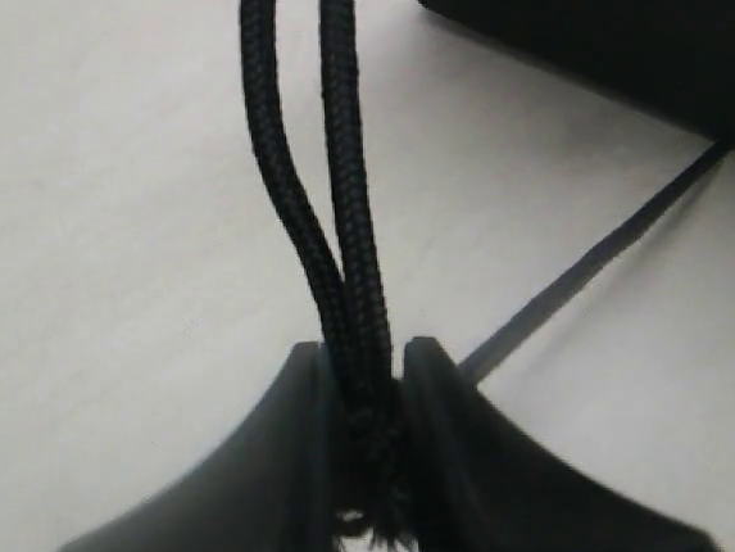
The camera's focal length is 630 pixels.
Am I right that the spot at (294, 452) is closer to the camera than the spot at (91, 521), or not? yes
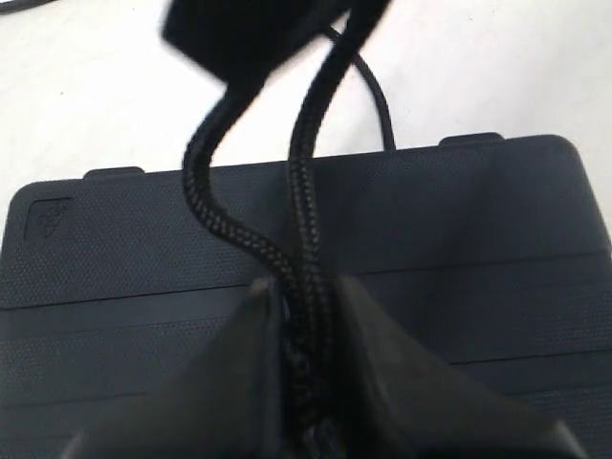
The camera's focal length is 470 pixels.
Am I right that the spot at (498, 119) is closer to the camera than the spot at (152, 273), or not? no
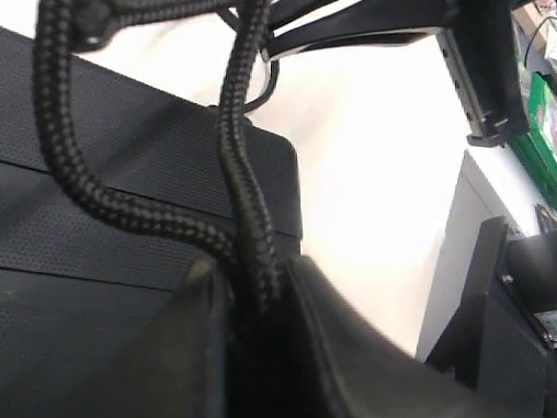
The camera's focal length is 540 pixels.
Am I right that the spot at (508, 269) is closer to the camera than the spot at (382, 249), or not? no
